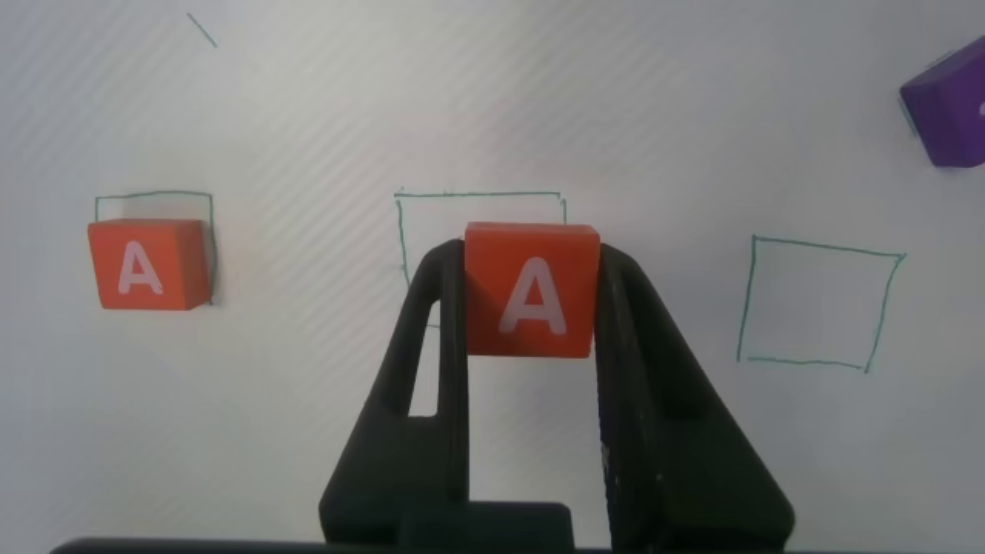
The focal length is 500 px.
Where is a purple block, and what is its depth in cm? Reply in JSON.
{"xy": [947, 105], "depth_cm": 14.7}
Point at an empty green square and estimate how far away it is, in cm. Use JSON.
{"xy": [480, 200], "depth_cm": 17.1}
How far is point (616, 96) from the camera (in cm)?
16.1
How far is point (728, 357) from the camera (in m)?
0.182
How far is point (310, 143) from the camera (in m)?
0.168
